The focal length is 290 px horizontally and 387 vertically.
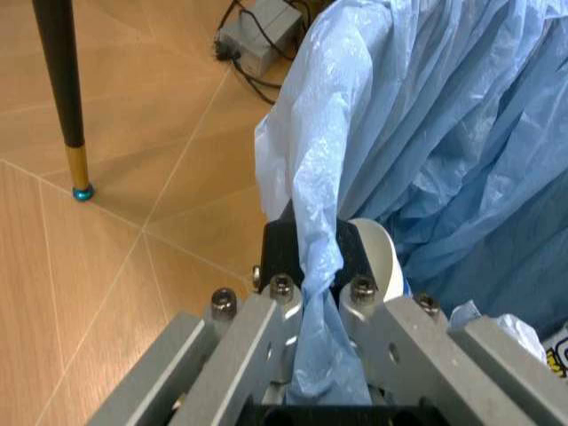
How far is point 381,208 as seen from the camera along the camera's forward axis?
20.2 cm

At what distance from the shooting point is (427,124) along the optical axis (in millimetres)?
170

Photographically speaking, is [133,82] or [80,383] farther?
[133,82]

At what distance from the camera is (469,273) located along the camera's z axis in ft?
0.720

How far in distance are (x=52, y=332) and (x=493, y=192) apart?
53.5cm

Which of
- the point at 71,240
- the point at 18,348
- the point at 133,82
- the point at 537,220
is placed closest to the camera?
the point at 537,220

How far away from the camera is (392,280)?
6.75 inches

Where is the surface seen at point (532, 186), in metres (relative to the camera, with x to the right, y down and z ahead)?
(0.151, -0.013, 0.173)

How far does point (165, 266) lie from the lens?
490 mm

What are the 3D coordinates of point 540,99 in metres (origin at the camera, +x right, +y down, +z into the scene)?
(0.142, -0.048, 0.157)

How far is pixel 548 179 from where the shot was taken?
0.555 feet

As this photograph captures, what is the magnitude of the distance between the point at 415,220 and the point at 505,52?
0.097 meters

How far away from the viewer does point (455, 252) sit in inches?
8.33

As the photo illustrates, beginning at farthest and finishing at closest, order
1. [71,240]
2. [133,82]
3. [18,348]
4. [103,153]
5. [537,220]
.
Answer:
1. [133,82]
2. [103,153]
3. [71,240]
4. [18,348]
5. [537,220]

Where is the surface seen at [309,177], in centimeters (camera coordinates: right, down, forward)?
(0.9, -0.9, 9.4)

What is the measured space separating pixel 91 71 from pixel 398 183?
2.335ft

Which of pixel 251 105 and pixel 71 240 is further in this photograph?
pixel 251 105

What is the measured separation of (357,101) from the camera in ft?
0.353

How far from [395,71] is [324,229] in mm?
71

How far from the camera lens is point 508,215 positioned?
184 millimetres

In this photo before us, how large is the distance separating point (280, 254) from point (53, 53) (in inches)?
15.48

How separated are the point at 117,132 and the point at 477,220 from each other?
0.624m

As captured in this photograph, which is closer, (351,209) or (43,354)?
(351,209)
